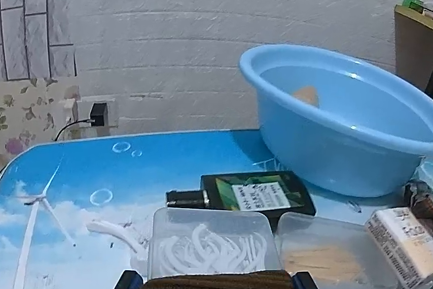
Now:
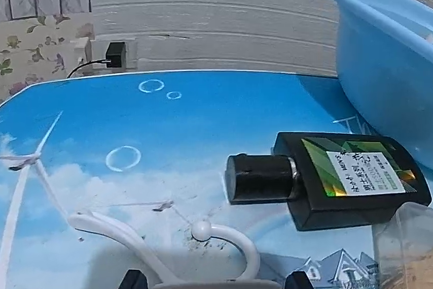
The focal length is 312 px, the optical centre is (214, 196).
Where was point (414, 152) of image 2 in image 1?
[313, 180]
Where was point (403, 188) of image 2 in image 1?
[289, 204]
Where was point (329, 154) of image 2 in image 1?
[233, 187]
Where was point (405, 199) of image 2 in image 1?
[287, 211]
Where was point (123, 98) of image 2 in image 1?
[101, 157]
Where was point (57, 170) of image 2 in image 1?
[58, 204]
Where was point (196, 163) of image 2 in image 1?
[148, 198]
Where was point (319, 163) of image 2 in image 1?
[224, 193]
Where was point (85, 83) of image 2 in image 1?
[74, 145]
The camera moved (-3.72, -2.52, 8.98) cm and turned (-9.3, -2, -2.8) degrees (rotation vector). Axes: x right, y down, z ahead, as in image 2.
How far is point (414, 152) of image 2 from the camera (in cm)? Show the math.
Match in image 1: (313, 180)
Lens distortion: too large to triangulate
Depth by eye: about 19.2 cm
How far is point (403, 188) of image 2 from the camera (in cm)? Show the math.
Match in image 1: (289, 204)
Lens distortion: too large to triangulate
Depth by eye: about 15.3 cm
